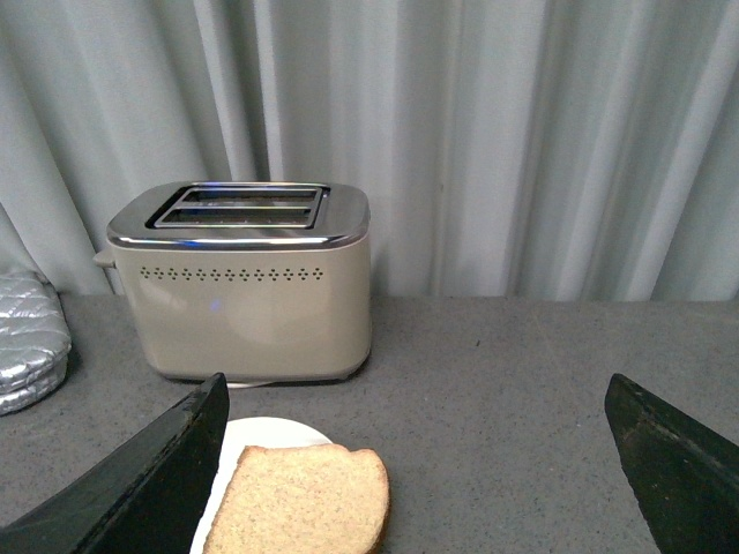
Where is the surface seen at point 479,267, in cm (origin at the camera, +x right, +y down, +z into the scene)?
(15.7, -2.2, 65.9)

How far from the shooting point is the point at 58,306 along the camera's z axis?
0.598 m

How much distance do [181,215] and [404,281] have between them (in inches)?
12.99

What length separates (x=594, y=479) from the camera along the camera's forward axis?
0.401m

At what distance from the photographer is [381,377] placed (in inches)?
20.39

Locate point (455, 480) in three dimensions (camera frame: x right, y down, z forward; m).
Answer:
(0.075, 0.174, 0.403)

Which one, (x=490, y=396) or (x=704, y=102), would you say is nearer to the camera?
(x=490, y=396)

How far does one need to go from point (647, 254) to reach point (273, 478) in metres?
0.559

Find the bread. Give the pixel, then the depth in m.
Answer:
[303, 500], 0.360 m

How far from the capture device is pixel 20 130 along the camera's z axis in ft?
1.806

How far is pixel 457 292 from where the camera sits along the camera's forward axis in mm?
705

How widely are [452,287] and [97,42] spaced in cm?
54.2

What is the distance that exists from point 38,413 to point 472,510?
443mm

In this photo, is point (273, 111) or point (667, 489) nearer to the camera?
point (667, 489)

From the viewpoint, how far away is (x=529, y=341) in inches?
22.72

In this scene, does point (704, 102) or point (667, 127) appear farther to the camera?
point (667, 127)

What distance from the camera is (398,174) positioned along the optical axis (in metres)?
0.587

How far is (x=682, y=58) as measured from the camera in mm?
526
